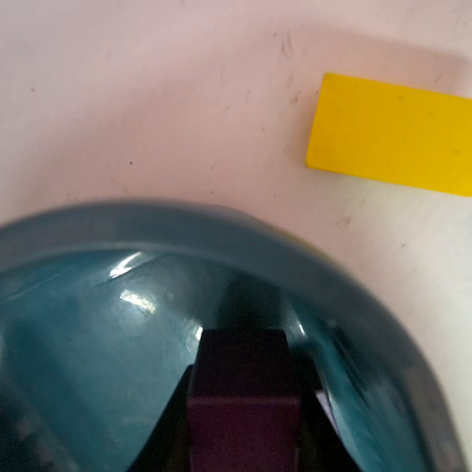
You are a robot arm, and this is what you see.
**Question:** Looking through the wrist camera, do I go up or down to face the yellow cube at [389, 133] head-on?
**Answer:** up

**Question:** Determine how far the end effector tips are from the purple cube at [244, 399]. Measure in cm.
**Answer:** 2.7

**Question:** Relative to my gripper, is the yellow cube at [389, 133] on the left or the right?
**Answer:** right

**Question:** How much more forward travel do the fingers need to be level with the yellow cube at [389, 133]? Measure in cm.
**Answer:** 1.7

